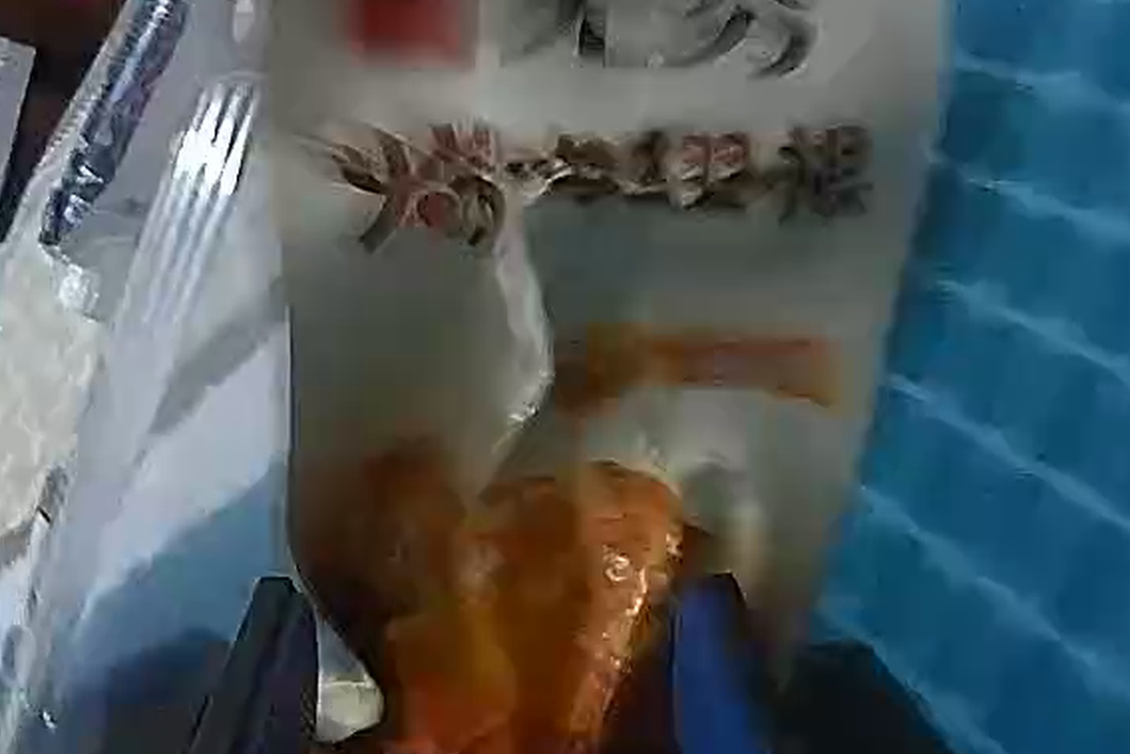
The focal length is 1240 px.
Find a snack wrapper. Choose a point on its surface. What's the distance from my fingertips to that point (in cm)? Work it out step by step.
Where the fingertips would meet: pixel (504, 674), depth ≈ 12.9 cm
Snack wrapper: pixel (607, 76), depth ≈ 11.6 cm
Forward = object depth - fingertip depth = 11.6 - 12.9 = -1.3 cm
Right of the fingertips ≈ 1.0 cm
Down from the fingertips ≈ -6.1 cm
Straight-line distance = sqrt(forward^2 + right^2 + down^2) = sqrt((-1.3)^2 + 1.0^2 + (-6.1)^2) = 6.3 cm
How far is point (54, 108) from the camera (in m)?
2.042
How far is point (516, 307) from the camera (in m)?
0.123
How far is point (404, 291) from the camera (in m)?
0.123
